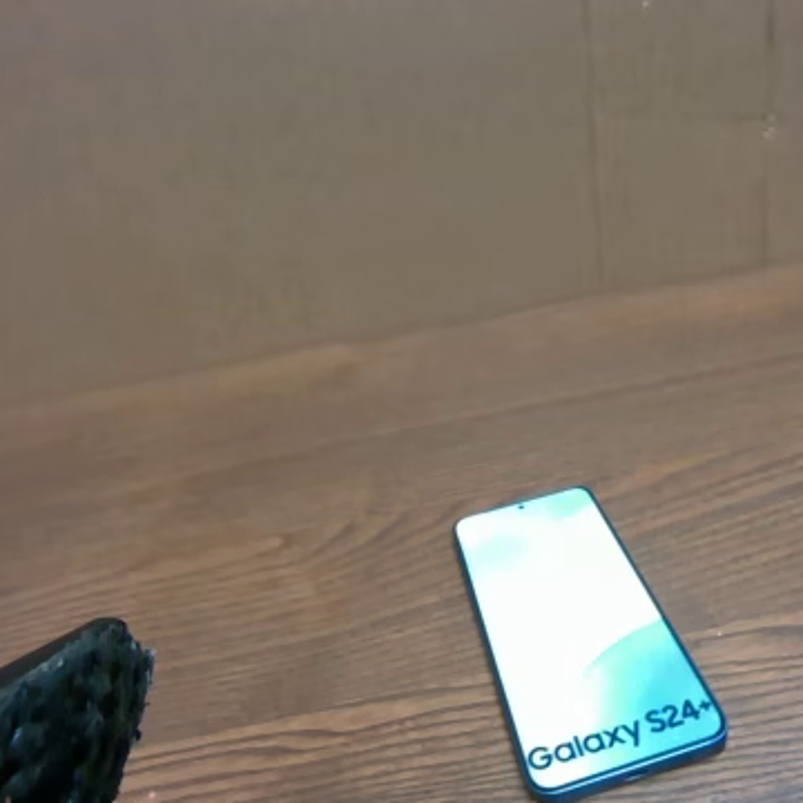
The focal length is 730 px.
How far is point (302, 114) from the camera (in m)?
0.55
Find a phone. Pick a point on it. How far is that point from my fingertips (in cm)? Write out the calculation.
Where the fingertips would meet: pixel (487, 659), depth ≈ 9.5 cm
Phone: pixel (610, 701), depth ≈ 27.5 cm
Ahead = object depth − fingertip depth = 27.5 − 9.5 = 18.0 cm
Right of the fingertips ≈ 4.5 cm
Down from the fingertips ≈ 8.0 cm
Distance = √(ahead² + right² + down²) = √(18.0² + 4.5² + 8.0²) = 20.2 cm
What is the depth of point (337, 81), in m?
0.54
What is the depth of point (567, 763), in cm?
25.6
